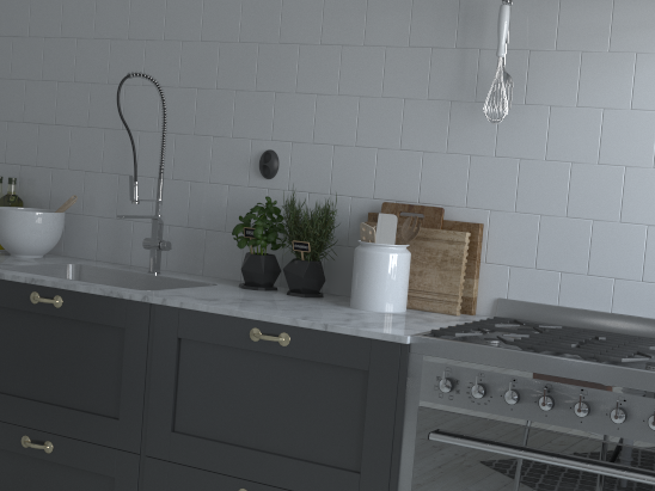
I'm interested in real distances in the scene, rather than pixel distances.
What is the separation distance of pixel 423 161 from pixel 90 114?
55.9 inches

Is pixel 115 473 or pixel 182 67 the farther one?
pixel 182 67

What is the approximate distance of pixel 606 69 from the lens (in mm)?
3083

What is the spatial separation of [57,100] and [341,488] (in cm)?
210

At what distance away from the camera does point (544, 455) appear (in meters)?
2.54

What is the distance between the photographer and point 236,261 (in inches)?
149

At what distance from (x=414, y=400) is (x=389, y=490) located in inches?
9.9

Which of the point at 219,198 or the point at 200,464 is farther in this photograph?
the point at 219,198

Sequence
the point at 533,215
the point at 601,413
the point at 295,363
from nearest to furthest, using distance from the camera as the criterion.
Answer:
the point at 601,413, the point at 295,363, the point at 533,215

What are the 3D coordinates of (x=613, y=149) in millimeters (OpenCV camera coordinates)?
(847, -284, 3076)

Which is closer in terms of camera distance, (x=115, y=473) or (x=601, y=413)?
(x=601, y=413)

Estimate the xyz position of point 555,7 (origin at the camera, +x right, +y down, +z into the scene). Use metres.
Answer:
(0.69, -0.72, 3.16)

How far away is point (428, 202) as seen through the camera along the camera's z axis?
339 centimetres

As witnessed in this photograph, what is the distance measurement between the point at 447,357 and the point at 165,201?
5.23 feet

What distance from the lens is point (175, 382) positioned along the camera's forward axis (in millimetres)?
3153

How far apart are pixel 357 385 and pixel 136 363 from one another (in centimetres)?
75

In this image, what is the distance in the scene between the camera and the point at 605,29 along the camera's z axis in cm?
308

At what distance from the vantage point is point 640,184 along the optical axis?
304 cm

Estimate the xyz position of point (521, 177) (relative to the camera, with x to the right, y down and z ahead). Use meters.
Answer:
(0.60, -0.21, 3.23)

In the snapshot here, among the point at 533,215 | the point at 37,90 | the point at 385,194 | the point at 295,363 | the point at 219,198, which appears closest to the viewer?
the point at 295,363

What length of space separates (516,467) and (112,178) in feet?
6.89

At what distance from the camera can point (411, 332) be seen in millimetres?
2819

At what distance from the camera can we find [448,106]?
3351mm
